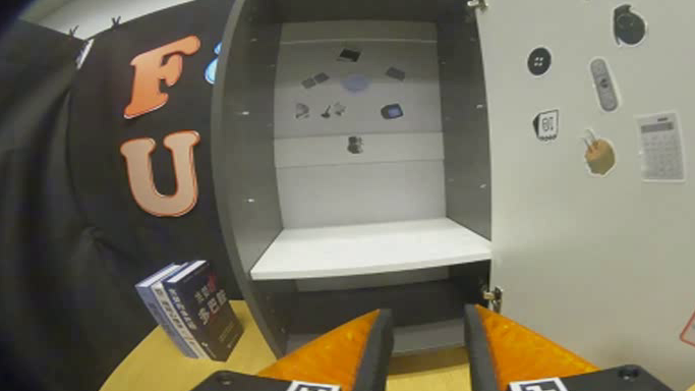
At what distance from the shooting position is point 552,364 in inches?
3.03

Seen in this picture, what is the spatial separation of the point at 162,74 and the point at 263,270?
91.3 centimetres

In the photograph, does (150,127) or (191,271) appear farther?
(150,127)

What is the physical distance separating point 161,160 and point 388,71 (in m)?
0.758

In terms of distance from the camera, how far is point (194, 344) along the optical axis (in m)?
0.595

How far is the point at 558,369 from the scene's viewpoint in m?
0.073

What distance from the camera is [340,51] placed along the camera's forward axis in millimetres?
691

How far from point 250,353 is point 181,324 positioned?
170 millimetres

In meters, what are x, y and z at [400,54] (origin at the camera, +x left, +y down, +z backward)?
(-0.105, -0.370, -0.695)

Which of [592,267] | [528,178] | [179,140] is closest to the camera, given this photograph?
[592,267]

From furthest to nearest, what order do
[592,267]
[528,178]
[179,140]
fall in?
[179,140]
[528,178]
[592,267]

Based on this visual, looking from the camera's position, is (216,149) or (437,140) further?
(437,140)

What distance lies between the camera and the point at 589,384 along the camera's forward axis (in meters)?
0.056

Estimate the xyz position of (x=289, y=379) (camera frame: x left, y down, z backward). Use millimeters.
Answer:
(22, 65, -90)

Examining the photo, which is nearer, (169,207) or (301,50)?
(301,50)

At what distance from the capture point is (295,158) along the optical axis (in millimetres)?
726

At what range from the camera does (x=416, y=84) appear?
0.705 m

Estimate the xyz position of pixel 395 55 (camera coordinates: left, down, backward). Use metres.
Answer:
(-0.093, -0.366, -0.695)

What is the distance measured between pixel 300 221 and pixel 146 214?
2.024 ft

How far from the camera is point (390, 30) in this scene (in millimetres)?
683

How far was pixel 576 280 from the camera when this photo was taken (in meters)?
0.282

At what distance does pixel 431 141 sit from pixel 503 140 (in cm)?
32.8

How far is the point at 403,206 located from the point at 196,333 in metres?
0.561
